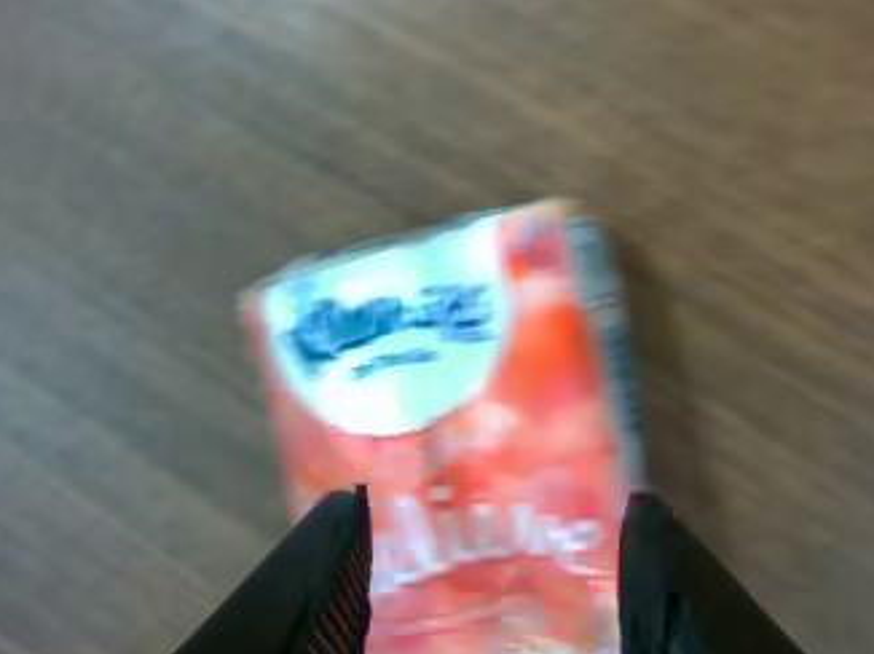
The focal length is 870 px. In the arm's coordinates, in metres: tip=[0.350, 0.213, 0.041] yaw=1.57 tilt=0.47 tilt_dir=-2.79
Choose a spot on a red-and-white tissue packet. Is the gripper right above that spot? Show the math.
Red-and-white tissue packet: pixel (451, 408)
Where the gripper would land: (519, 479)
Offset right in the picture ≈ -0.009 m
Offset up in the picture ≈ 0.009 m
Picture right, in the arm's axes = (cos(yaw), sin(yaw)) = (cos(1.57), sin(1.57)) = (0.001, 1.000)
Picture up, in the arm's axes = (-sin(yaw), cos(yaw)) = (-1.000, 0.001)
Move = offset right × picture right + offset up × picture up = -0.009 × (0.001, 1.000) + 0.009 × (-1.000, 0.001) = (-0.009, -0.009) m
New position = tip + move = (0.350, 0.213) + (-0.009, -0.009) = (0.341, 0.204) m
Distance to move = √((-0.009)² + (-0.009)²) = 0.013 m
Lined up (within 0.02 m)? 0.013 < 0.02, so yes
